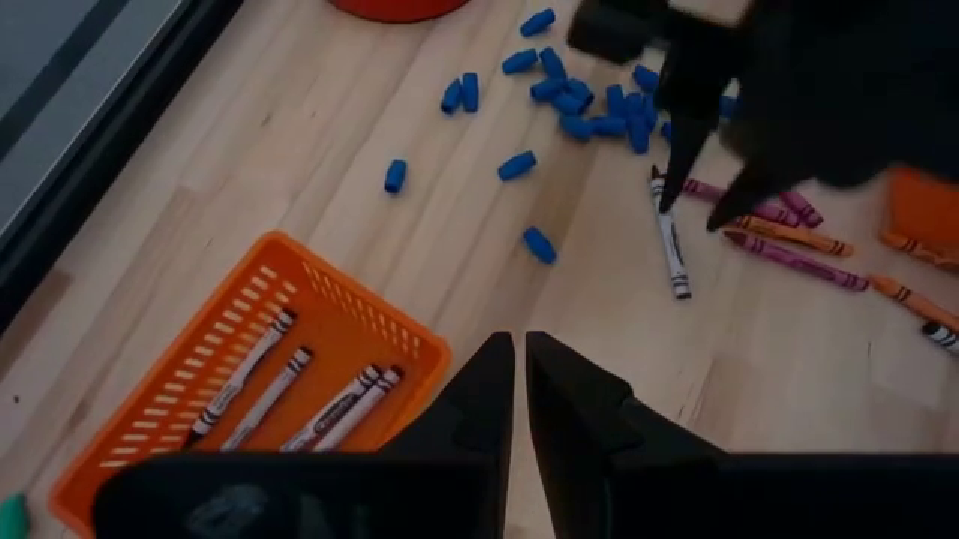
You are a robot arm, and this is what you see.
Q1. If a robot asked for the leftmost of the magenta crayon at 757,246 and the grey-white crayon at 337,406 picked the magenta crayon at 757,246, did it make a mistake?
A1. Yes

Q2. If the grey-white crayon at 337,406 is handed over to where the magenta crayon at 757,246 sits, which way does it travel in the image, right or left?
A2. Right

